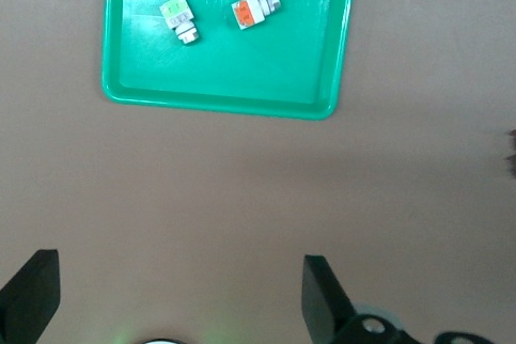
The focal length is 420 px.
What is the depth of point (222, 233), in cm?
65.8
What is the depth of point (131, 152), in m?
0.631
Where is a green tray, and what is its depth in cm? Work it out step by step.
Position in the image: (279, 66)
Edges: (106, 7), (346, 28)
Size in the image = √((346 - 106)² + (28 - 7)²) = 241 px
True size ≈ 33.4 cm
Distance from the camera = focal length · true size / size in the image = 420 · 33.4 / 241 = 58.2 cm
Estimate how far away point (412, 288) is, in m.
0.679
